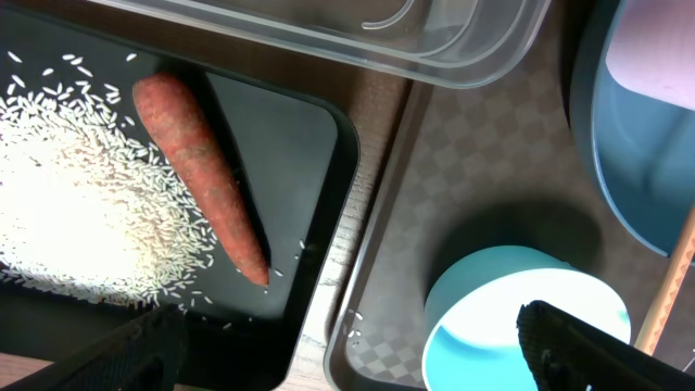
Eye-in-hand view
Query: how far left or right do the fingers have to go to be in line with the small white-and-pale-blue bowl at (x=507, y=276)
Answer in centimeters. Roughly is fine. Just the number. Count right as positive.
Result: 8
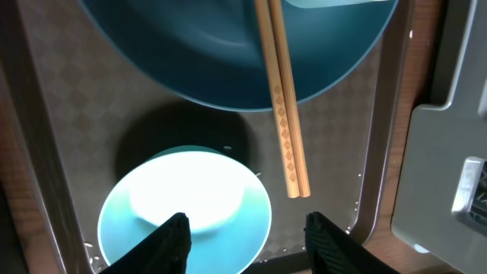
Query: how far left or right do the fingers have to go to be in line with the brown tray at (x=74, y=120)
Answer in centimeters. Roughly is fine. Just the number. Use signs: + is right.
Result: -12
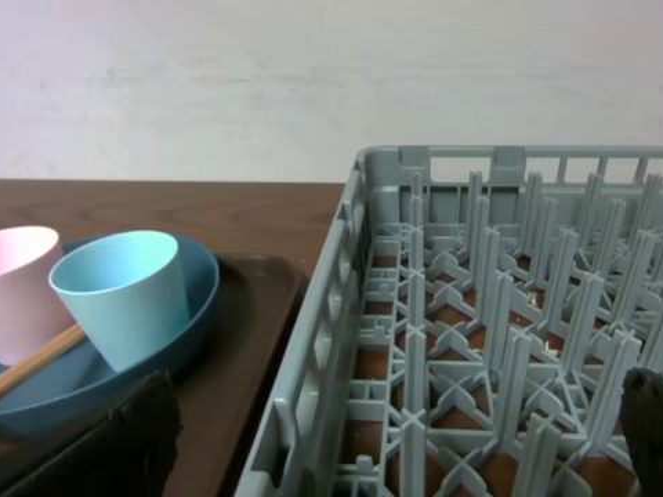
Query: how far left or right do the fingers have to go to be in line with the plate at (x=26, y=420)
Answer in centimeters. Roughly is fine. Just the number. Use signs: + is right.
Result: -20
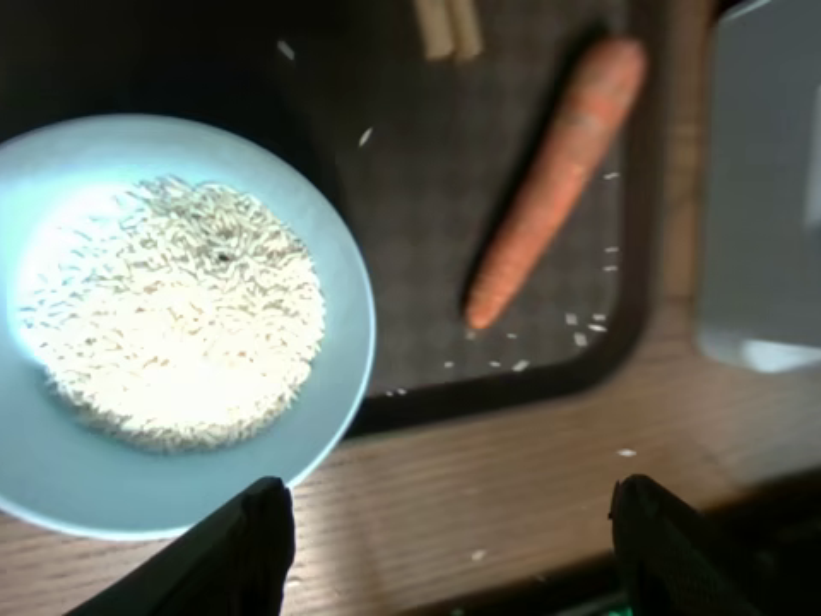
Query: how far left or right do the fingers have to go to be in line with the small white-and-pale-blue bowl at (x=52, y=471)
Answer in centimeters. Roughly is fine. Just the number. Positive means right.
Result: -12
